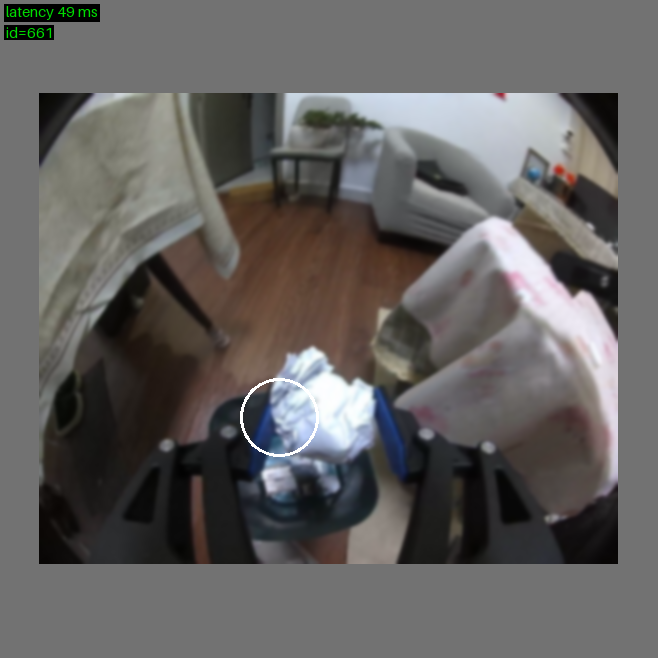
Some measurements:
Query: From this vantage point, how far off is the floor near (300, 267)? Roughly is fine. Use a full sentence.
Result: Along the camera's viewing axis, the floor near (300, 267) is 92 centimetres out.
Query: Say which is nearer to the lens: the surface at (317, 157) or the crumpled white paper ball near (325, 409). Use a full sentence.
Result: Comparing how far the surface at (317, 157) and the crumpled white paper ball near (325, 409) are from the camera, the nearer is the crumpled white paper ball near (325, 409).
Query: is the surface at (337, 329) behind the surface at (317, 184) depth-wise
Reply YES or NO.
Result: NO
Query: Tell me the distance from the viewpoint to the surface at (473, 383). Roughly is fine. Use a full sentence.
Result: As far as I can tell, the surface at (473, 383) is 17 centimetres from the camera.
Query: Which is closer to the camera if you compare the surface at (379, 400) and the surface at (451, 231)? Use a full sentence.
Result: The surface at (379, 400) and the surface at (451, 231) differ in depth, and the closer of them is the surface at (379, 400).
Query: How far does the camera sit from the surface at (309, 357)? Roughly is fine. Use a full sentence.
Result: The camera is separated from the surface at (309, 357) by 11 centimetres.
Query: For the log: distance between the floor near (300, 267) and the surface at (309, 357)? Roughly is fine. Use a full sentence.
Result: Between the floor near (300, 267) and the surface at (309, 357), the distance is 86 centimetres.
